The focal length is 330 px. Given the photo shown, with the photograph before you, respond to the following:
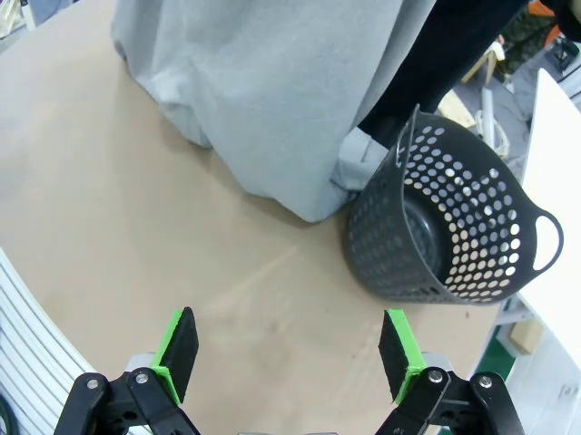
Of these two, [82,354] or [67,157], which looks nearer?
[82,354]

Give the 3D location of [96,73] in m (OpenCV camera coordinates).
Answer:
(-0.364, -0.288, 0.492)

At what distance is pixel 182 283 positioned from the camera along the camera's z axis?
42.8 centimetres

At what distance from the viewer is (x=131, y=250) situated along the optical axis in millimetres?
421

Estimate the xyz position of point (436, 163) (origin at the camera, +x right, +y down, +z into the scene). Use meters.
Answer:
(0.225, -0.099, 0.468)

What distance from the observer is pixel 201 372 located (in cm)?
39.7

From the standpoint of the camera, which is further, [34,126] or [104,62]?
[104,62]

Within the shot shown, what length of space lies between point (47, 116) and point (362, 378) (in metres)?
0.679

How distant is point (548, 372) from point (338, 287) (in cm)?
157.0

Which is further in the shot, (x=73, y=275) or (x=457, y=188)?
(x=457, y=188)

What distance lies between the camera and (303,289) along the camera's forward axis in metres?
0.471

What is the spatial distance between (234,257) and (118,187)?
0.206m

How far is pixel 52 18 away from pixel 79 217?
0.542m

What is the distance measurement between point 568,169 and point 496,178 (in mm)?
865

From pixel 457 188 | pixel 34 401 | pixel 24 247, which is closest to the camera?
pixel 34 401

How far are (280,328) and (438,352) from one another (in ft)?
0.930

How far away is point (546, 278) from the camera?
0.639 metres

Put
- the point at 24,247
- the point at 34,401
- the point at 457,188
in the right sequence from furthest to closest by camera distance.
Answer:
the point at 457,188, the point at 24,247, the point at 34,401

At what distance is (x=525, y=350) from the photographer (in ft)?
4.330

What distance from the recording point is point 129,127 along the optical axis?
47.6 cm

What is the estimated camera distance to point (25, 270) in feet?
1.192

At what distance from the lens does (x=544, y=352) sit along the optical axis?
1.288 meters

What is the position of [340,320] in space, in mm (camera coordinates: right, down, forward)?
(74, 138, 470)
